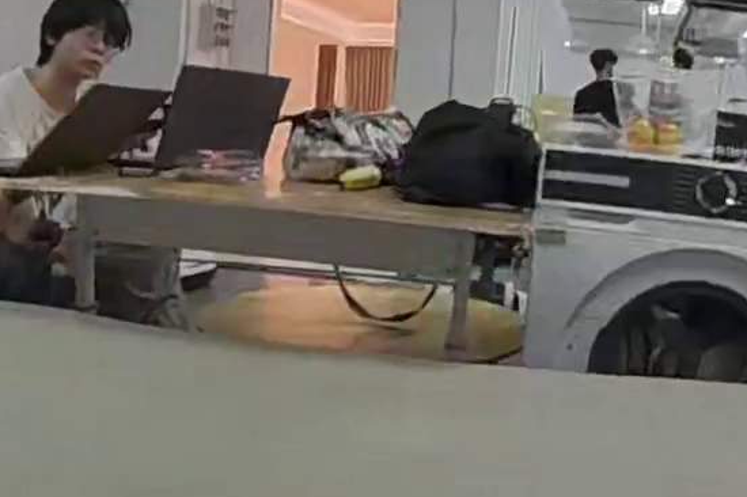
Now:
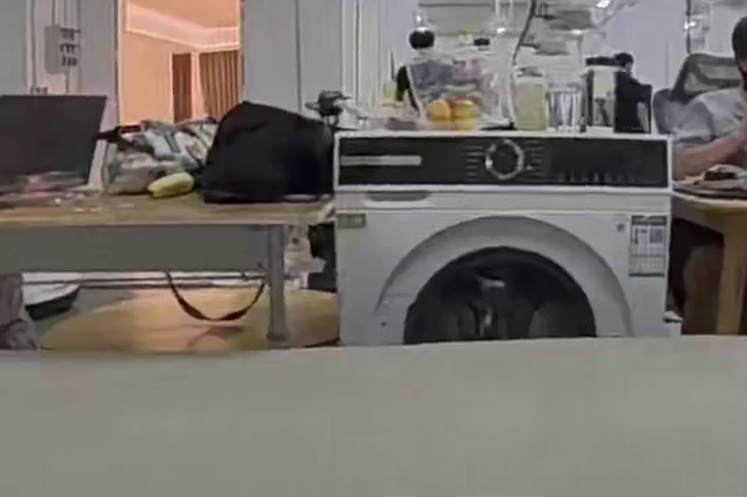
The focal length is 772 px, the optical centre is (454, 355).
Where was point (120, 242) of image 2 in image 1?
[304, 230]
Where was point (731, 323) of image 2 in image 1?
out of view
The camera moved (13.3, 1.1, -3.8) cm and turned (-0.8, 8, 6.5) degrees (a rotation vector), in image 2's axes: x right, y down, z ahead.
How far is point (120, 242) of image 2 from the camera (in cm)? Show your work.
Same point in image 1: (304, 230)
Lens distortion: too large to triangulate
Estimated depth: about 126.2 cm
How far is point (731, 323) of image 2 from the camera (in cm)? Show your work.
Same point in image 1: out of view, so can't triangulate
Estimated depth: about 137.8 cm
